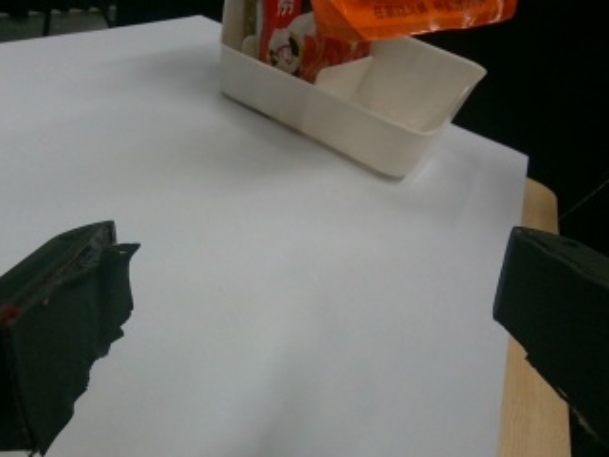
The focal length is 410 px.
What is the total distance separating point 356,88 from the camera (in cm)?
46.7

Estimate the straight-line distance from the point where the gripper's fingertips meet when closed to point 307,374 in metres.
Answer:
0.108

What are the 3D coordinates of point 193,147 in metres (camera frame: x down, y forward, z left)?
(-0.066, 0.328, 0.091)

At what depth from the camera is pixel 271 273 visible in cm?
24.5

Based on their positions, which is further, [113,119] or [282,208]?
[113,119]

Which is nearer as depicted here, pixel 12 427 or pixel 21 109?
pixel 12 427

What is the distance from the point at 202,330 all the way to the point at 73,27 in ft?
7.937

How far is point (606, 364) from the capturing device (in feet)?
0.213

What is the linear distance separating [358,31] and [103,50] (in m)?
0.318

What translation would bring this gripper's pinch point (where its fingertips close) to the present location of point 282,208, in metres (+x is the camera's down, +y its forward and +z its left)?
(-0.021, 0.186, 0.017)

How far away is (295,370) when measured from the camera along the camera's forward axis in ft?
0.654

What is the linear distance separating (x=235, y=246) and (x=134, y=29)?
0.402 meters

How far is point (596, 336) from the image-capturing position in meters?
0.067

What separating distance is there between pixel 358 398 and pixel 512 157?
42.0cm

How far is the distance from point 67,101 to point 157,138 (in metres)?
0.086

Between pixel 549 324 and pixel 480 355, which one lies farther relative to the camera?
pixel 480 355

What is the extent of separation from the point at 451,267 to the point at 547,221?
21.3cm

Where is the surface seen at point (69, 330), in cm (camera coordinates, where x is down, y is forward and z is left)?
(1.8, 6.8, 4.1)

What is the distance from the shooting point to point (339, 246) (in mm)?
286

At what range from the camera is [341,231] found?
29.9cm

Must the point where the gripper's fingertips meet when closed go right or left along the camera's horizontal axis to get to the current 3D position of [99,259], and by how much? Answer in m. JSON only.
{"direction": "left", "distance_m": 0.041}

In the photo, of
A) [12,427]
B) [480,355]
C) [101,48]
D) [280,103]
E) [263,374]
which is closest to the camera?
[12,427]

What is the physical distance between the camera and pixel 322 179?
34.6 centimetres

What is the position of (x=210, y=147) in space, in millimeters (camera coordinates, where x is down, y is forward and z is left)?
(-67, 336, 79)

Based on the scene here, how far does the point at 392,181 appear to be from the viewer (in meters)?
0.381

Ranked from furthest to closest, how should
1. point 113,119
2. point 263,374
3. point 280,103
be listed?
point 280,103 > point 113,119 > point 263,374

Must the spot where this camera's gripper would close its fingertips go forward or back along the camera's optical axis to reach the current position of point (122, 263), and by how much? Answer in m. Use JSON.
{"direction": "back", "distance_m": 0.027}
